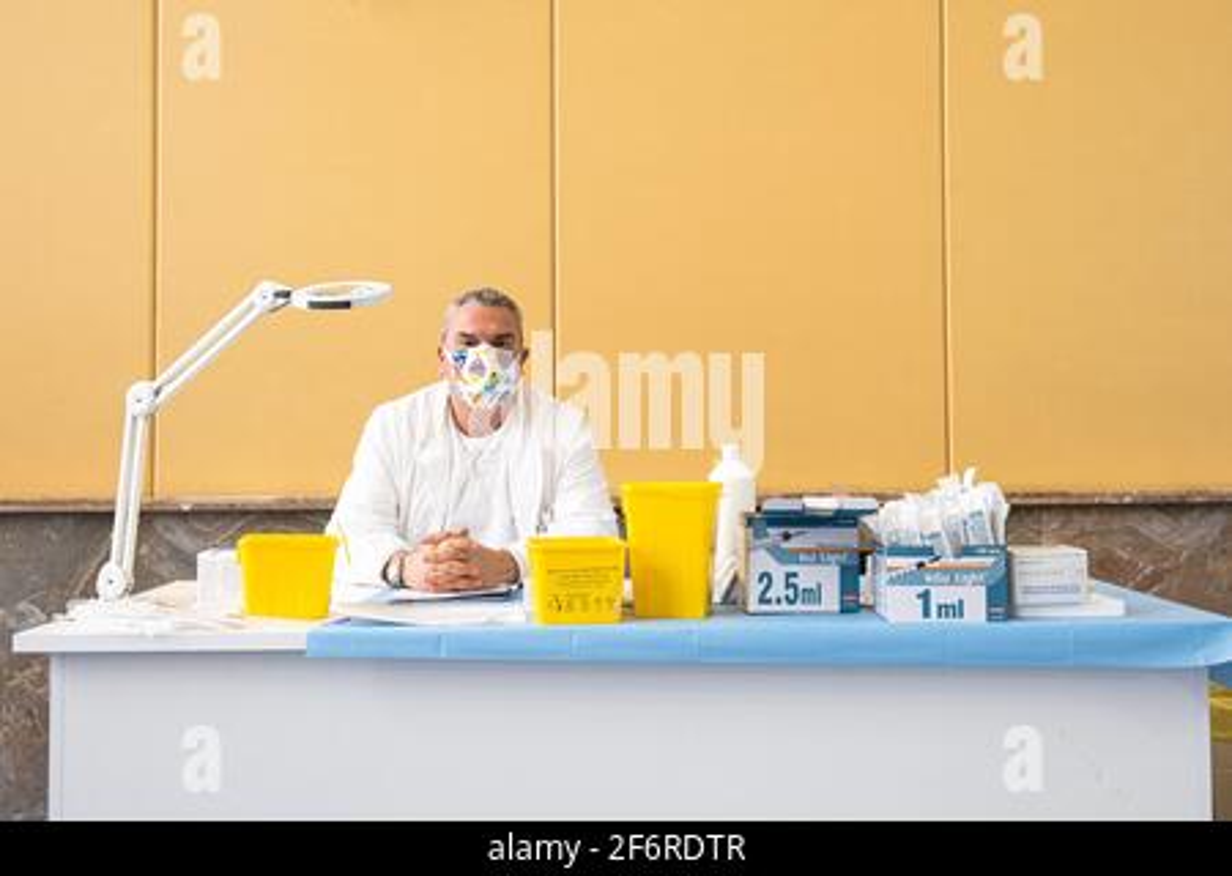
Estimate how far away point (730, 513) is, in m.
1.962
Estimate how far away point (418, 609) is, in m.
1.881
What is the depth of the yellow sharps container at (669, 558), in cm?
178.7
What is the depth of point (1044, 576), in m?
1.740
